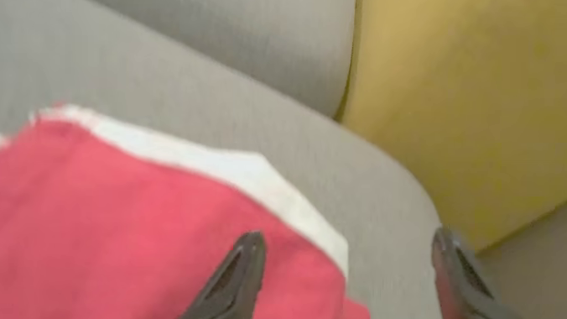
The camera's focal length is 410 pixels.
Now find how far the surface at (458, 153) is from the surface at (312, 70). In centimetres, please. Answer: It's about 20 cm.
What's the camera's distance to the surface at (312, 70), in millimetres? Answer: Approximately 507 mm.
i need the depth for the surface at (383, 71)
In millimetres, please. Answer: Roughly 500 mm from the viewpoint.
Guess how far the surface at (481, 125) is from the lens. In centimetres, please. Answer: The camera is 42 cm from the surface at (481, 125).
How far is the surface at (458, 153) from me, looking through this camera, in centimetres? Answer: Looks like 45 cm.
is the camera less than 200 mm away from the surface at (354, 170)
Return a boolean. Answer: False
